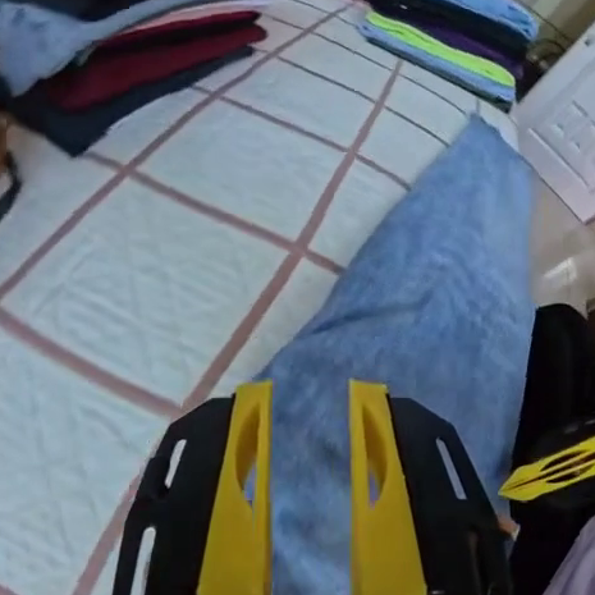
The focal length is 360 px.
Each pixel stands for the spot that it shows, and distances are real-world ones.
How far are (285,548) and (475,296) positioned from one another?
0.362m

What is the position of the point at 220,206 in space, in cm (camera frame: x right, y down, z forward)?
(-8.3, -10.2, 39.3)

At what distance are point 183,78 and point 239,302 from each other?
37.1cm

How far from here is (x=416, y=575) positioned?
0.054 meters

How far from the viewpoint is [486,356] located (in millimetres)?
389

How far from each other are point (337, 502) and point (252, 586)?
0.228 m

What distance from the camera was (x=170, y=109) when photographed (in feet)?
1.510

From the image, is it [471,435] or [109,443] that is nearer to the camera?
[109,443]

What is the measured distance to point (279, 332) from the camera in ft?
1.100

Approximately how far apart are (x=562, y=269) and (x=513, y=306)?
6.924ft

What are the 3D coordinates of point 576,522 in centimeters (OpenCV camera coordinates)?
(43.0, 30.6, 36.7)

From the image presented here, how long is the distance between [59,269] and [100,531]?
0.240 metres

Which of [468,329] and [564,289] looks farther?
[564,289]

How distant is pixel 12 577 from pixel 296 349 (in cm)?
30.5

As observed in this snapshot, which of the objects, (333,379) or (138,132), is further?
(138,132)

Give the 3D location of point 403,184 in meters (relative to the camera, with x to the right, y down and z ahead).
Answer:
(0.151, -0.168, 0.509)

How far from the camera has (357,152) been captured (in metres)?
0.515

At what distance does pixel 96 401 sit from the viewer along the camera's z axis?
0.260 meters

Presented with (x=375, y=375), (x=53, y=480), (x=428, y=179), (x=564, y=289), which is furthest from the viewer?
(x=564, y=289)

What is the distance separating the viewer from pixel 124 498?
228mm

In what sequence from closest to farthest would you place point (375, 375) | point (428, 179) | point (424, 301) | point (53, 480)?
point (53, 480)
point (375, 375)
point (424, 301)
point (428, 179)

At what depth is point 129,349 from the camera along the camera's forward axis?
28.9cm

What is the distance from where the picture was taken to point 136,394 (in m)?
0.272
